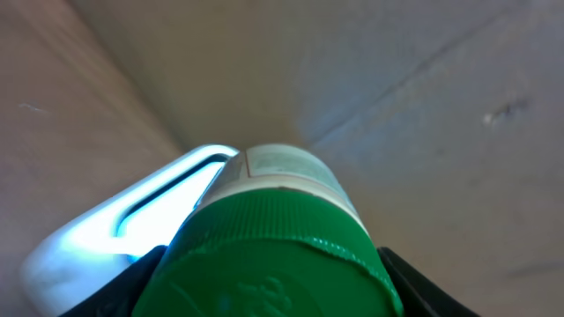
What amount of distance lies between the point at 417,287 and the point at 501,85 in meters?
0.136

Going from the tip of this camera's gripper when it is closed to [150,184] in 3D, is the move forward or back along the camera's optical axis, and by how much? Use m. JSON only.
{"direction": "forward", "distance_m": 0.072}

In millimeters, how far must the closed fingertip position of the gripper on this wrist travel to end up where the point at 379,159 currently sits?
129

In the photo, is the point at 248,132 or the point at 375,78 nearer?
the point at 375,78

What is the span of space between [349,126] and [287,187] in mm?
131

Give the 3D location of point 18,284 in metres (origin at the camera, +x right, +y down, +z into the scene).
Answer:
(-0.151, 0.074, 0.164)

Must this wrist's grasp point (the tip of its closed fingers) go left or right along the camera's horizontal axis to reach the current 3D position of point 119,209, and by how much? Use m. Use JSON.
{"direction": "left", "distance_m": 0.088}

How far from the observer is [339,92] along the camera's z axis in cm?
19.5

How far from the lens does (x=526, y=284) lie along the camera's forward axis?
0.588 ft

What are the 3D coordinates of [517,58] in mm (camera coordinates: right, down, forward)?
(119, -49, 141)

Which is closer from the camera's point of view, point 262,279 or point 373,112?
point 262,279

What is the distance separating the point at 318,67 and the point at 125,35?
0.216 metres

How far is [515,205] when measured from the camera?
0.166 meters

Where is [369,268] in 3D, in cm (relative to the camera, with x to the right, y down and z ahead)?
(2.0, 2.4, 6.2)

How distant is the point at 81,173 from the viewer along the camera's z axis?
0.701ft

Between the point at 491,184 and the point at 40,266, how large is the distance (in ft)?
0.909

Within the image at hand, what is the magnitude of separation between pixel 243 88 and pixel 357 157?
107 mm

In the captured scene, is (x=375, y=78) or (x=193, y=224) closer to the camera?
(x=193, y=224)

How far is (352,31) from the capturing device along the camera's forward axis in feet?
0.578

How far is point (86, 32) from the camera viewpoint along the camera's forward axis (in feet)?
0.914

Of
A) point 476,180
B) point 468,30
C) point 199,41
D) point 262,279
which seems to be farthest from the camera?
point 199,41

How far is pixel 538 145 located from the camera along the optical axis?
15.0 centimetres

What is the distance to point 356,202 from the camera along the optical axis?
22.0 cm

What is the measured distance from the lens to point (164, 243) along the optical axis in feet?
0.525

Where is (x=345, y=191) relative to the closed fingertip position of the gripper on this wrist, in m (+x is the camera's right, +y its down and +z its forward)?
(0.051, -0.008, 0.126)

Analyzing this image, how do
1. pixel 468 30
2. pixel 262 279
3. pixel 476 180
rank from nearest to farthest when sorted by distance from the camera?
pixel 262 279
pixel 468 30
pixel 476 180

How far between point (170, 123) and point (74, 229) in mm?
156
